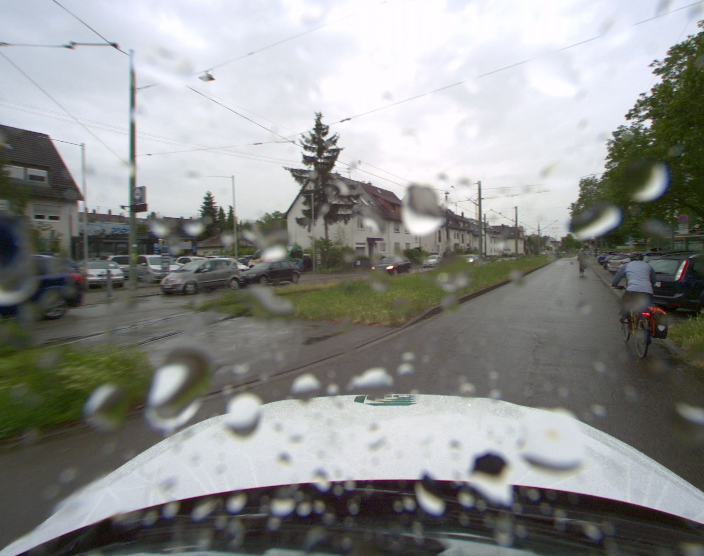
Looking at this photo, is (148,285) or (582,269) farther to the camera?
(582,269)

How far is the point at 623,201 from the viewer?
3285 cm

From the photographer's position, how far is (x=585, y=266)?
23427 mm

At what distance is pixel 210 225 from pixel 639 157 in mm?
59491

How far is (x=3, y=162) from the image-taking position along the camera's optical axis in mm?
29034

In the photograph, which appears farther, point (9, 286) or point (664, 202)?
point (664, 202)

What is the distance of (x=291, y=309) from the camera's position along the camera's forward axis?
9528mm

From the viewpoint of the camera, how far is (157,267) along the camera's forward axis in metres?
22.6

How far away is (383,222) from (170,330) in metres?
43.0

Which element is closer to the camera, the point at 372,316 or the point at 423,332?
the point at 423,332

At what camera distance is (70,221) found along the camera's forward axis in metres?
35.2

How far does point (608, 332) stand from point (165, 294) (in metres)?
17.5

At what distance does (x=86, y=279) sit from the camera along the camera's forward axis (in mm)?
10903

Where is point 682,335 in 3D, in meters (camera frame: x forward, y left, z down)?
(6.10, -5.74, 1.00)

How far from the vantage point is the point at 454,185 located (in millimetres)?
29426

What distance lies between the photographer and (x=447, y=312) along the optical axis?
361 inches

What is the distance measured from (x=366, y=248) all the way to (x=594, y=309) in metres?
36.2

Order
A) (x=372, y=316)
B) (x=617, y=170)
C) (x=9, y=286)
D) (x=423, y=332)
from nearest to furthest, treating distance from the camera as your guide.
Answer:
1. (x=423, y=332)
2. (x=372, y=316)
3. (x=9, y=286)
4. (x=617, y=170)

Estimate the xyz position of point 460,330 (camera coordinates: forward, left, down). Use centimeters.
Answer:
(733, -217, 102)

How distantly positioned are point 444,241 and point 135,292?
5905 centimetres

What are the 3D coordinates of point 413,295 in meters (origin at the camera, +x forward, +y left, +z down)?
(10.29, -1.77, 0.48)

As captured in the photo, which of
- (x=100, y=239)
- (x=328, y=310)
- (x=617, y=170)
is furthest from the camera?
(x=100, y=239)

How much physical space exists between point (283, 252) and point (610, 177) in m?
29.7
